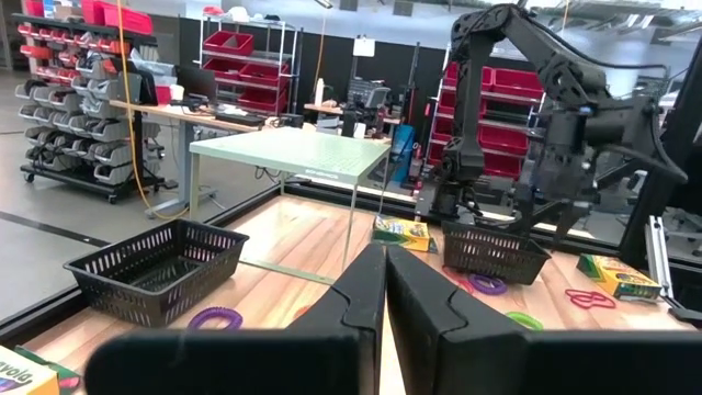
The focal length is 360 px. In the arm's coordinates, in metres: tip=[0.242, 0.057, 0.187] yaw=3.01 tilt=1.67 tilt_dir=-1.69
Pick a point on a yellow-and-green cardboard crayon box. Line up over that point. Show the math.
Yellow-and-green cardboard crayon box: at (27, 379)
Going straight down, the gripper lands: below the image
Gap right in the image ≈ -0.221 m
Gap up in the image ≈ 0.107 m
Image right, in the arm's axes = (cos(yaw), sin(yaw)) = (cos(3.01), sin(3.01)) = (-0.991, 0.131)
Image up, in the arm's axes = (-sin(yaw), cos(yaw)) = (-0.131, -0.991)
Move = gap right × image right + gap up × image up = -0.221 × (-0.991, 0.131) + 0.107 × (-0.131, -0.991) = (0.205, -0.135) m
Target = tip + move = (0.242, 0.057) + (0.205, -0.135) = (0.447, -0.078) m
Length of the move = √(0.205² + (-0.135)²) = 0.245 m
Lined up to begin with (within 0.02 m)? 0.245 ≥ 0.02, so no
